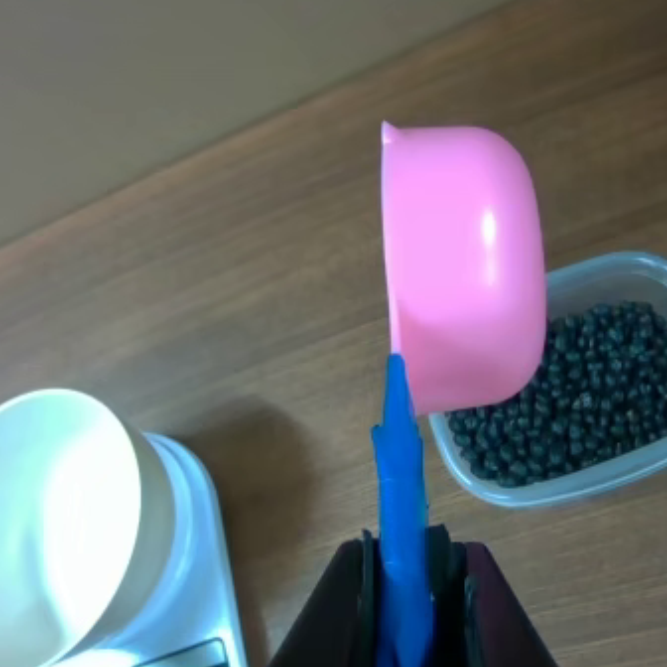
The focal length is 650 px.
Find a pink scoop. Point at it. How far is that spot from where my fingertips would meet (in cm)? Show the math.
Where the fingertips would meet: pixel (416, 575), depth ≈ 9.5 cm
Pink scoop: pixel (457, 191), depth ≈ 13.1 cm
Forward = object depth − fingertip depth = 13.1 − 9.5 = 3.6 cm
Right of the fingertips ≈ 0.8 cm
Down from the fingertips ≈ -6.5 cm
Straight-line distance = √(forward² + right² + down²) = √(3.6² + 0.8² + (-6.5)²) = 7.5 cm
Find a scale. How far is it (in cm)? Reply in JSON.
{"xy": [175, 654], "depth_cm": 40.4}
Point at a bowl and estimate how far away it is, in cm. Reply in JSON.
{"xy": [626, 276], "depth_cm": 37.0}
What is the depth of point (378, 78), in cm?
56.1
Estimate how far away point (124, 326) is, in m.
0.542
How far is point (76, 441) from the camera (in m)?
0.435
